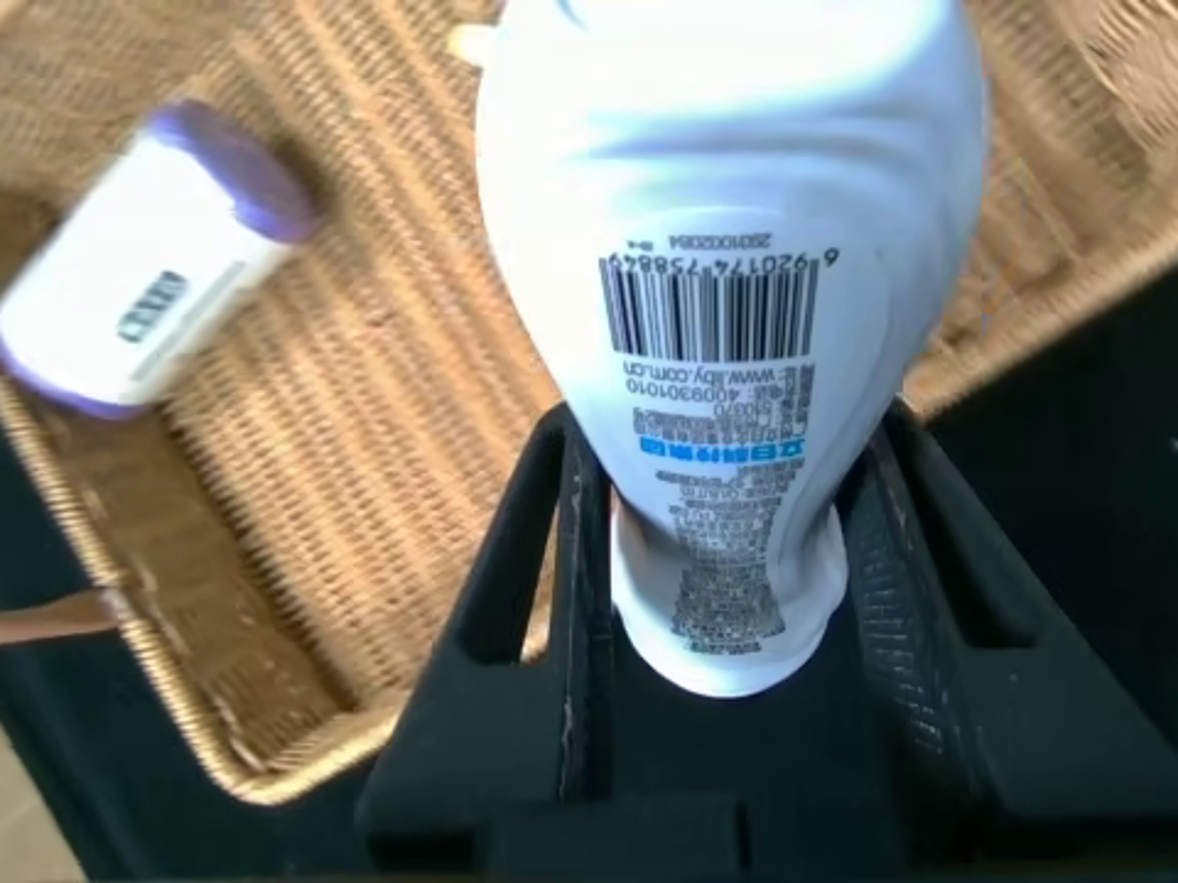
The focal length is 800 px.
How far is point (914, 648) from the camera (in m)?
0.084
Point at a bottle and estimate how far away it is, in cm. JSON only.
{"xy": [195, 217], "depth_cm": 27.8}
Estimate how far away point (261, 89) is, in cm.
33.0
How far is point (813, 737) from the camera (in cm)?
30.5
